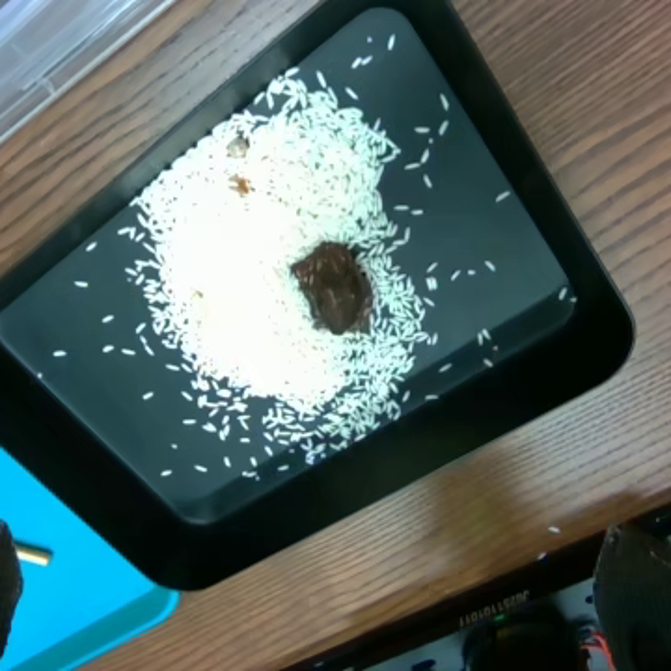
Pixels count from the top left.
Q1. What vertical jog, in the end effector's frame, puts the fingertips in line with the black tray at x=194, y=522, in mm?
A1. 179 down

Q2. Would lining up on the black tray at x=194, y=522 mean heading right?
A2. no

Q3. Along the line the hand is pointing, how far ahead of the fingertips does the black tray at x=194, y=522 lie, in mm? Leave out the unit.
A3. 206

